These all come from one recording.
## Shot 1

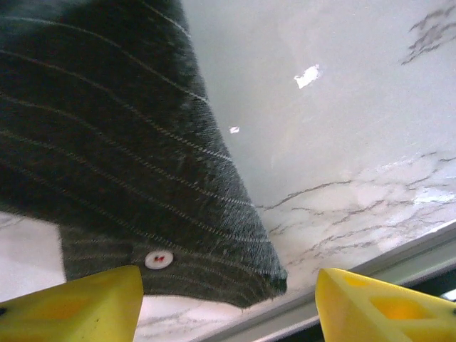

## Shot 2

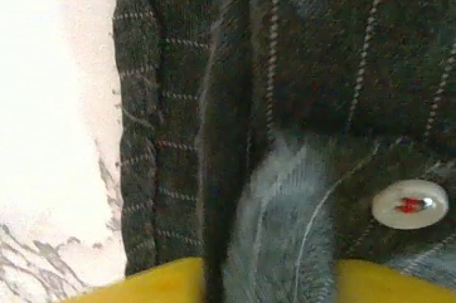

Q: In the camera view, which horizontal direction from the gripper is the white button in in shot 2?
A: Right
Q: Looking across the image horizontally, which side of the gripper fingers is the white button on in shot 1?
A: Left
